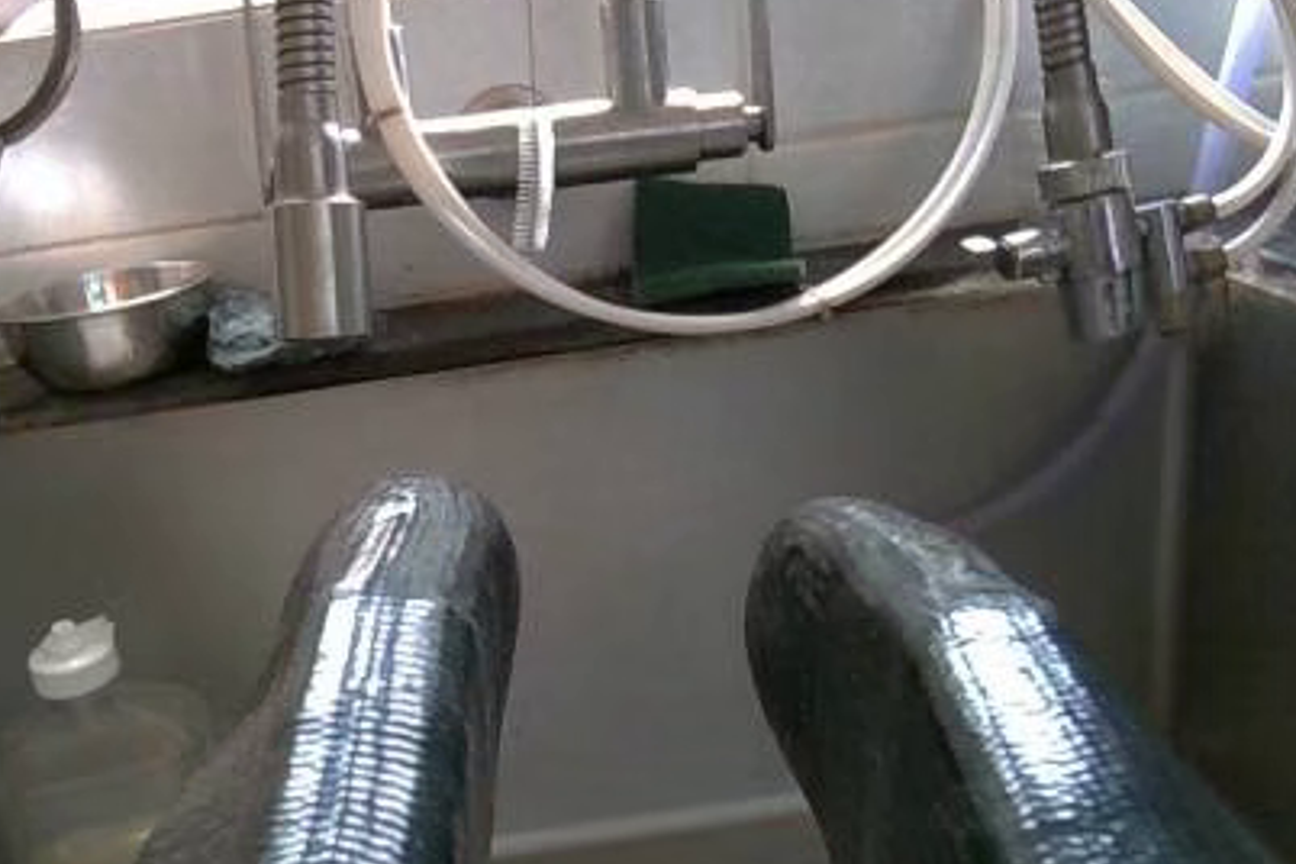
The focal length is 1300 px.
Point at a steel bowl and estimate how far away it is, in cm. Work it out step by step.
Location: (95, 330)
Edge pixels: (15, 354), (211, 298)
Span in pixels = sqrt((211 - 15)^2 + (354 - 298)^2) = 204 px
True span: about 7.3 cm
Depth = focal length * true span / span in pixels = 1300 * 7.3 / 204 = 46.5 cm
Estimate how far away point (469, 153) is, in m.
0.464
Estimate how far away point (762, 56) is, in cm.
47.6
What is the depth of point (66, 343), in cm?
47.3
